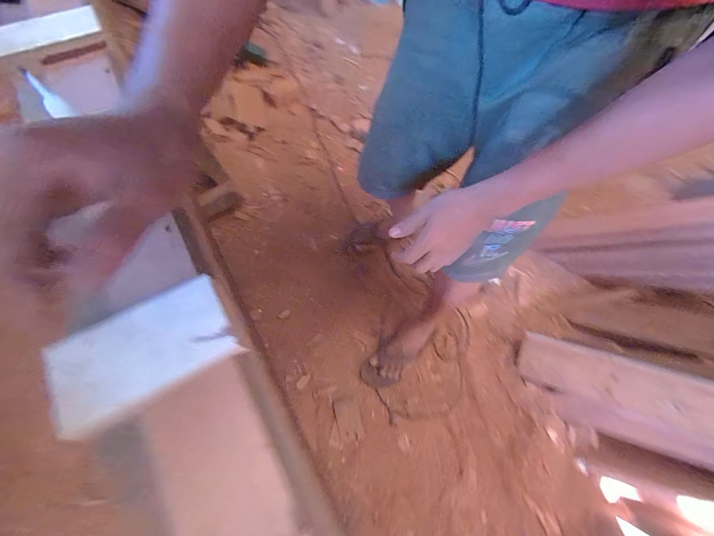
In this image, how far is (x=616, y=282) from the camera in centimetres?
109.2

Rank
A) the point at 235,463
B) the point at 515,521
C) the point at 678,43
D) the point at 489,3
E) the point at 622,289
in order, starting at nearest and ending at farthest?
the point at 235,463, the point at 678,43, the point at 489,3, the point at 515,521, the point at 622,289

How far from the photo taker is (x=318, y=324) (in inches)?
40.23

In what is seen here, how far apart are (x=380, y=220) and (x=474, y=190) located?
2.560 feet

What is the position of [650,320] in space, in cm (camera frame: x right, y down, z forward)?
(96.3, 17.1, 99.4)

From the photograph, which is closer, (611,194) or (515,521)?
(515,521)

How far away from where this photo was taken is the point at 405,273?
1052mm

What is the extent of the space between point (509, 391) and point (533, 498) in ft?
0.854

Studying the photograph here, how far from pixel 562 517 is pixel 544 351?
40.8cm

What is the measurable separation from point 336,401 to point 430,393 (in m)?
0.289

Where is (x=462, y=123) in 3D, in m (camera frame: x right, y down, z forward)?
(0.176, -0.240, 0.502)

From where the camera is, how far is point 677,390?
664 mm

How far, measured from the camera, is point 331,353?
3.176 ft

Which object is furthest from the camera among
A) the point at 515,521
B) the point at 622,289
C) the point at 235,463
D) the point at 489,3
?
the point at 622,289

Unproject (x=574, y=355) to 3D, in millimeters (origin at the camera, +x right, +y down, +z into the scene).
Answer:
(606, 243, 844)

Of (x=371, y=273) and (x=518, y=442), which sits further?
(x=371, y=273)

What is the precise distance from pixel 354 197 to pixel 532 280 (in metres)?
0.756

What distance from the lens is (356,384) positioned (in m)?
0.936

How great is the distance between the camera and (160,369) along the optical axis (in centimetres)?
21.2

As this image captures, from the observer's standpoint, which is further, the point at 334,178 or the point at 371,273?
the point at 334,178

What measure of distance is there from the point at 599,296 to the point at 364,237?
2.876 feet

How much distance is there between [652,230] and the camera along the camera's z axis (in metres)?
1.032

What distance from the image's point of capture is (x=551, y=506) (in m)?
0.783
